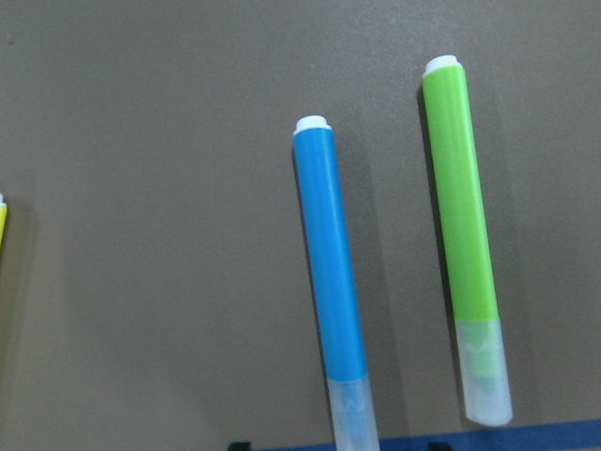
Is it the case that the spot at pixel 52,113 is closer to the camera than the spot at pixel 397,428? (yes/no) No
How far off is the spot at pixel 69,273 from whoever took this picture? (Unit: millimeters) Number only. 182
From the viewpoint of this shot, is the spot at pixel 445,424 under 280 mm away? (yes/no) Yes
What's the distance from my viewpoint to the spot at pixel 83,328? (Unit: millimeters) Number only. 180
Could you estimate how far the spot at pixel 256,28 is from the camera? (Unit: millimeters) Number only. 183
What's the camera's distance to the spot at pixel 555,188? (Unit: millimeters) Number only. 165
